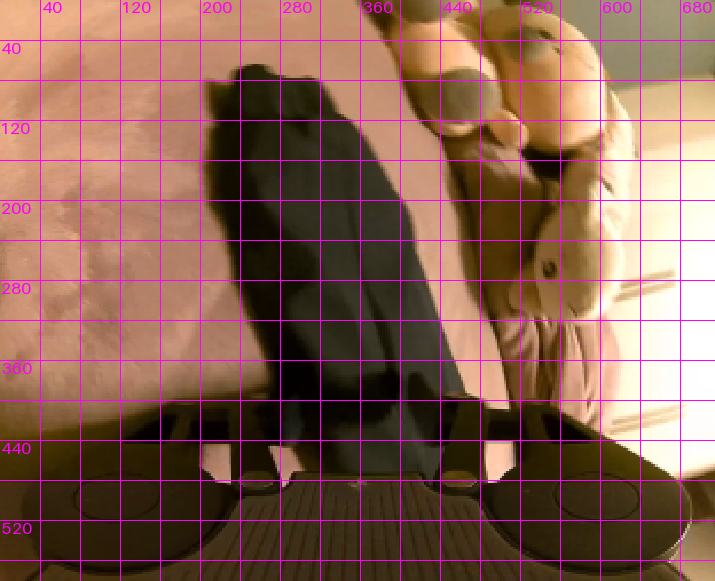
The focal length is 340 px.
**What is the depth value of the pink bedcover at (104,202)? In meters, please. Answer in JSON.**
{"value_m": 0.083}

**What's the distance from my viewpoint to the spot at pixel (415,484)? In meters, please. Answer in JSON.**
{"value_m": 0.060}

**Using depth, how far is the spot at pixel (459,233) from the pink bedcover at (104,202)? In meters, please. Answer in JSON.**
{"value_m": 0.442}

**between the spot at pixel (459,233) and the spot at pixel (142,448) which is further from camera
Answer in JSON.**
{"value": "spot at pixel (459,233)"}

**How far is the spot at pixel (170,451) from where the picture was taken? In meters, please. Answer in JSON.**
{"value_m": 0.063}

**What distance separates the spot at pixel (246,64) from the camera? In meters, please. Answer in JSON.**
{"value_m": 0.152}

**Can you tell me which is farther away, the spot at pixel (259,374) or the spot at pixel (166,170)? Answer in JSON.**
{"value": "spot at pixel (259,374)"}

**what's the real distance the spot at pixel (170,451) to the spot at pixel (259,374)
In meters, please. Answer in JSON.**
{"value_m": 0.063}

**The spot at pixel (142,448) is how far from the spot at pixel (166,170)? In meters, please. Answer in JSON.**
{"value_m": 0.094}

